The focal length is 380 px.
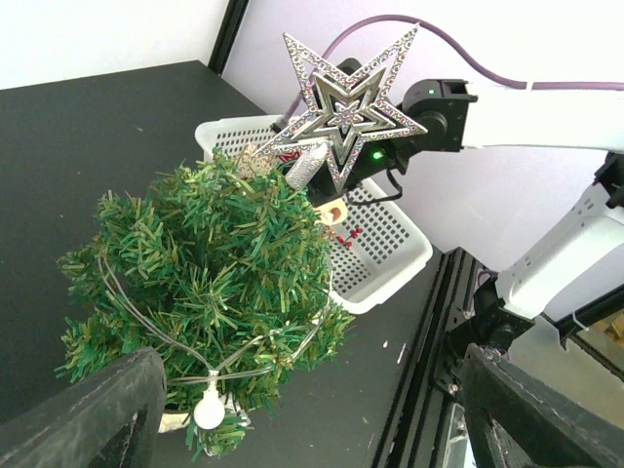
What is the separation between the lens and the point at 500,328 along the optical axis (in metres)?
0.55

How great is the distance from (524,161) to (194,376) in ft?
2.51

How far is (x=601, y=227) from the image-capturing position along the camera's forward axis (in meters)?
0.43

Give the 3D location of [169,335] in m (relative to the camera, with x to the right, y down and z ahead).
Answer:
(-0.079, 0.054, 0.210)

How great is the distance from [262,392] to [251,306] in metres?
0.07

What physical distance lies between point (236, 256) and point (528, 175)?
73.5cm

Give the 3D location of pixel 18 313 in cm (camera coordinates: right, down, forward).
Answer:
(-29.3, 7.6, 37.5)

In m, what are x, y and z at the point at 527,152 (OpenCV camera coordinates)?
(0.420, -0.166, 0.745)

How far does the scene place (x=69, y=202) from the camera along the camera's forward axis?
0.48 metres

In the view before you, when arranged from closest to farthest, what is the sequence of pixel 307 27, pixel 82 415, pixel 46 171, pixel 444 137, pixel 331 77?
pixel 82 415, pixel 331 77, pixel 444 137, pixel 46 171, pixel 307 27

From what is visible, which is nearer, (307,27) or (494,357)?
(494,357)

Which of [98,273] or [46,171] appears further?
[46,171]

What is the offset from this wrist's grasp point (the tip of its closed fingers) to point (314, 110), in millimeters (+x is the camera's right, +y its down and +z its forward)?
(0, -92, 82)

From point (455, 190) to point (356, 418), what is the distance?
0.55m

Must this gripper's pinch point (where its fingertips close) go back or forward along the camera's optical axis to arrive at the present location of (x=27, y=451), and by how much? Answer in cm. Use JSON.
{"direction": "back", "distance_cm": 4.4}

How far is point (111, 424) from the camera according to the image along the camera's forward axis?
0.07m

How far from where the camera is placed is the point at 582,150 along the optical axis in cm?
70.5

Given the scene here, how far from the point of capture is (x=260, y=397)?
0.26m

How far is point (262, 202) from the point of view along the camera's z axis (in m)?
0.20

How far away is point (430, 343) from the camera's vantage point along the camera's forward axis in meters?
0.63

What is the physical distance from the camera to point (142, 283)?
0.24m

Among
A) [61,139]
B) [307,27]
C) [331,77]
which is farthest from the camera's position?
[307,27]

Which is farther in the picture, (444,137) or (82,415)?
(444,137)

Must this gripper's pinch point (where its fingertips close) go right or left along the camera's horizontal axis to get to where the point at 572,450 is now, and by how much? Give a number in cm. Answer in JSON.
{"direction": "right", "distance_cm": 3.7}

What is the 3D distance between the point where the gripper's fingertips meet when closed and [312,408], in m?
0.41

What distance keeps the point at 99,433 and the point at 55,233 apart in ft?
1.52

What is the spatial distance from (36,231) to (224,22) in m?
0.65
